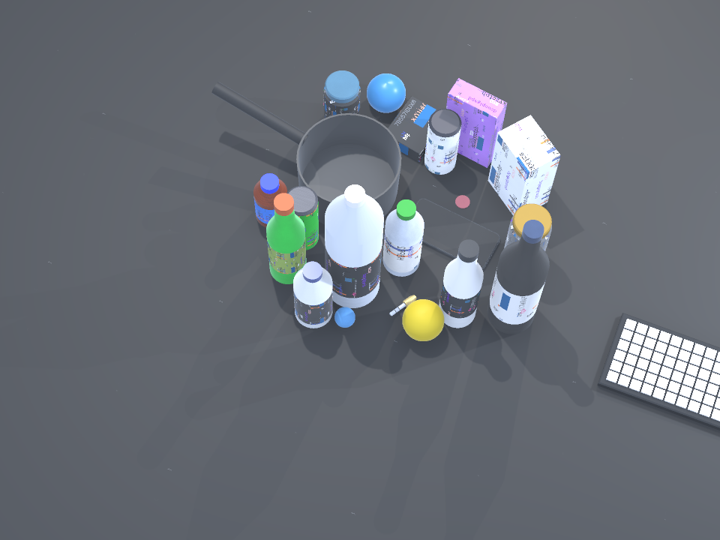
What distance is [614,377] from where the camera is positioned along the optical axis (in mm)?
2310

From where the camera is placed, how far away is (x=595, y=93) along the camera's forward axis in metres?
2.549

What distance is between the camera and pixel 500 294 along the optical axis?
7.383ft

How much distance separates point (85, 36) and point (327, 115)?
0.468m

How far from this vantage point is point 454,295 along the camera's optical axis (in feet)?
7.392

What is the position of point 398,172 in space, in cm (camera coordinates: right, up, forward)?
(6.2, 15.6, 236.9)

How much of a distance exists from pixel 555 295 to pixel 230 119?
628mm

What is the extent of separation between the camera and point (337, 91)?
240.6 centimetres

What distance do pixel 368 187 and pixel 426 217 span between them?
0.111 metres

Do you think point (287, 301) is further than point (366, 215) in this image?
Yes

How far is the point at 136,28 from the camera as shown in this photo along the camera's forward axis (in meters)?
2.590

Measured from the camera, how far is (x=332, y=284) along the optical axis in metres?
2.275

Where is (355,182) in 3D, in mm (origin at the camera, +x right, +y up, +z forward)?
(-8, 146, 2463)

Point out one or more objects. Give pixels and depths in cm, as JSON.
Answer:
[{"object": "ball", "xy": [423, 320], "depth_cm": 229.5}]

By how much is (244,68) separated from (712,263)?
86.1 centimetres

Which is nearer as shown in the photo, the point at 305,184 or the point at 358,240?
the point at 358,240

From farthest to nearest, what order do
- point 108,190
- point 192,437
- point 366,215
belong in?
1. point 108,190
2. point 192,437
3. point 366,215

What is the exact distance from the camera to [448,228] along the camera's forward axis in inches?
95.49
